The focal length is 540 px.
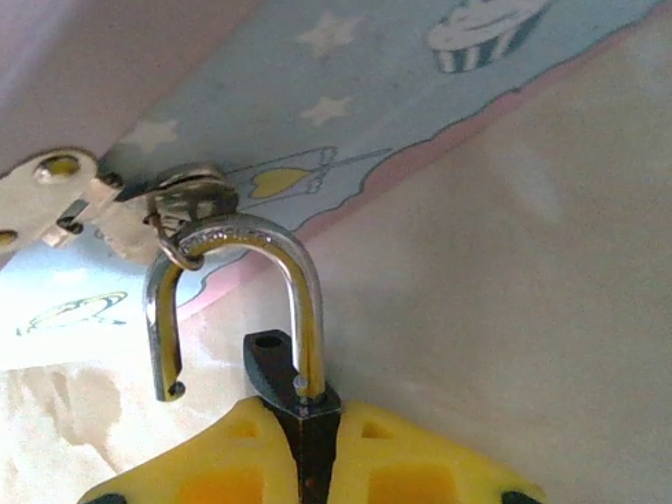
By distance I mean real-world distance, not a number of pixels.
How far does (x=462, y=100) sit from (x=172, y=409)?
0.107 meters

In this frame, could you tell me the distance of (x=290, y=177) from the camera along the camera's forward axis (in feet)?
0.287

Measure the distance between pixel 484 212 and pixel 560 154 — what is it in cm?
1.5

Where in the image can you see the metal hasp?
(66, 208)

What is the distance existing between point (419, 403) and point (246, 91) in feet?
0.221

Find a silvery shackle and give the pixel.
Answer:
(304,289)

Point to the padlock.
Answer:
[275, 361]

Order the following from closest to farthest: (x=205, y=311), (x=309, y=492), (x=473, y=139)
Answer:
1. (x=309, y=492)
2. (x=473, y=139)
3. (x=205, y=311)

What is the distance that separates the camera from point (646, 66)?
3.28 inches

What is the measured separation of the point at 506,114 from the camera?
0.095m

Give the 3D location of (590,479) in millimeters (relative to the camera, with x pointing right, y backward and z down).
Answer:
(39, -87, 35)

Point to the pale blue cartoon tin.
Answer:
(408,22)

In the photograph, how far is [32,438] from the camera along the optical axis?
7.22 inches

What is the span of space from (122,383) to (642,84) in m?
0.144

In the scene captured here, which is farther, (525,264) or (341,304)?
(341,304)

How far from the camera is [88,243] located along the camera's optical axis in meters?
0.080

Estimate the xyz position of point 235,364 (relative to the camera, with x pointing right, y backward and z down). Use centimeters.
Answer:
(-2.4, -13.0, 2.7)

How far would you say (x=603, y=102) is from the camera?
0.283 ft

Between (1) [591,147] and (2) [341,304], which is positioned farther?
(2) [341,304]

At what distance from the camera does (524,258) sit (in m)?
0.093

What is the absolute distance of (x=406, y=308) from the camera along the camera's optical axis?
0.105 metres
